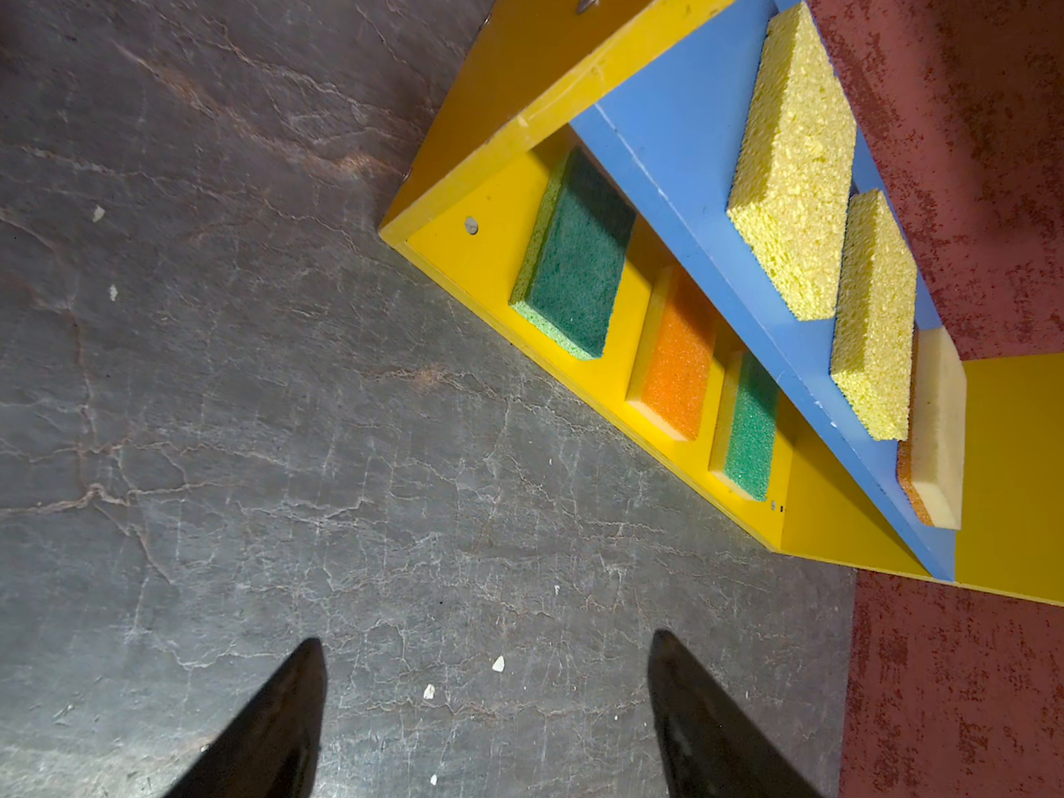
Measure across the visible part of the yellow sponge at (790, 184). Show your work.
Physical size ≈ 12.5 cm
Edge pixels: (777, 290), (811, 17)
Apparent size = √((811 - 777)² + (290 - 17)²) = 275 px
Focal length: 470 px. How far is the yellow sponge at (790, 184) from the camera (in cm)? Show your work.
Depth = focal length × physical size / apparent size = 470 × 12.5 / 275 = 21.4 cm
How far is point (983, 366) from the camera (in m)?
0.440
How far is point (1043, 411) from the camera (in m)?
0.397
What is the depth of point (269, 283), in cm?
22.1
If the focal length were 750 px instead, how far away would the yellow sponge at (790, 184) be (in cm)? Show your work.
Depth = focal length × physical size / apparent size = 750 × 12.5 / 275 = 34.1 cm
